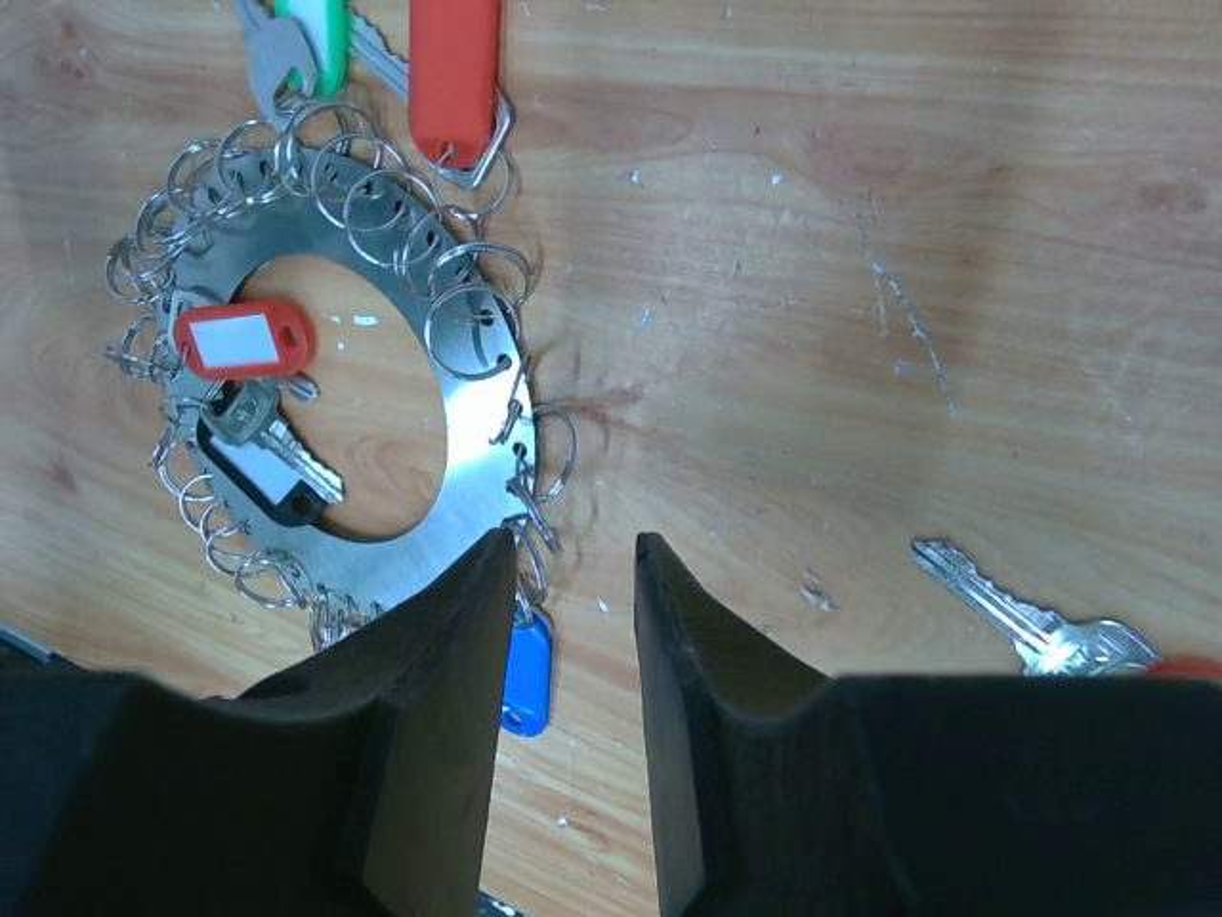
Q: After releasing the red tag near column 260, row 339, which way in the camera image should the wrist move to get to the key near column 1054, row 648, left or right?
A: Right
Q: If I flick the key near column 1054, row 648 sideways toward whichever left-or-right border of the image is farthest, does it go right or left?
A: Left
Q: To slide the red tag near column 260, row 339 until it touches the blue tag near column 527, row 673, which way, right or left, must the red tag near column 260, row 339 be pushed as seen in the image?
A: Right
Q: Pulled directly away from the camera, would the blue tag near column 527, row 673 lead the way ahead of the key near column 1054, row 648?
A: Yes
Q: Which would a lidar pulse from the camera bounce back from later: the key near column 1054, row 648 or the blue tag near column 527, row 673?
A: The blue tag
Q: If you crop this photo a little at a time from the bottom edge, which of the red tag near column 260, row 339 or the key near column 1054, row 648 gets cut off first?
A: The key
